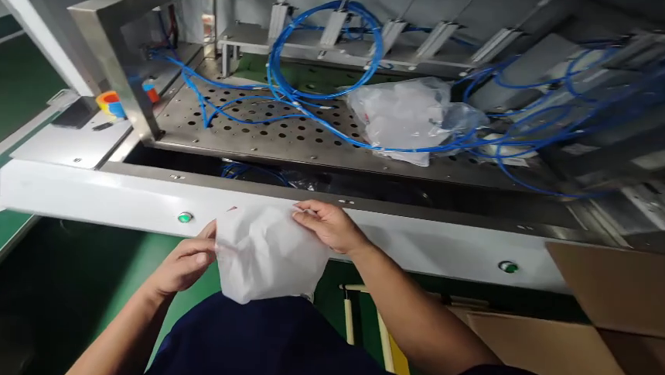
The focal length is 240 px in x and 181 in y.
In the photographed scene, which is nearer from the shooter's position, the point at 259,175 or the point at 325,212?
the point at 325,212

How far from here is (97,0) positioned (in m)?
0.200

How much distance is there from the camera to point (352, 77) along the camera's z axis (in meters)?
0.884

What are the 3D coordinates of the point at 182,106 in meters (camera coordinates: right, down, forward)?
(-0.424, -0.306, 0.582)

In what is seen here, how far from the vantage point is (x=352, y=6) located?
562 millimetres

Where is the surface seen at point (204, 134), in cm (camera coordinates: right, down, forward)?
(-32.1, -17.4, 55.1)

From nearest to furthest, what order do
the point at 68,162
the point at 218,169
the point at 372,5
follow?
1. the point at 68,162
2. the point at 372,5
3. the point at 218,169

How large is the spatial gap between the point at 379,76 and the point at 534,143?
45.0cm

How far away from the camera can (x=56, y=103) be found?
25.62 inches

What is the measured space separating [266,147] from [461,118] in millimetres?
504

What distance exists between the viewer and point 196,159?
2.844ft

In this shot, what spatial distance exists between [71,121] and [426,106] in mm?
978

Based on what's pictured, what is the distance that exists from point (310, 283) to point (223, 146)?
16.28 inches

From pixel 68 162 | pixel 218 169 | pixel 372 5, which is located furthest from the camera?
pixel 218 169

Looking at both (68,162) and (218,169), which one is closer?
(68,162)

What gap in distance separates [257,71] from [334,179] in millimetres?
604

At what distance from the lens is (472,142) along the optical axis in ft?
2.356

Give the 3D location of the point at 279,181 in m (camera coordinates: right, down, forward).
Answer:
(-0.205, -0.026, 0.970)

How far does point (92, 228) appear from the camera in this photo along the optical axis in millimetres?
973

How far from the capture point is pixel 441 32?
0.670m

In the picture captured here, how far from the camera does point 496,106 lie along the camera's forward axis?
0.776 metres

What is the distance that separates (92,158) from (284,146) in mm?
482
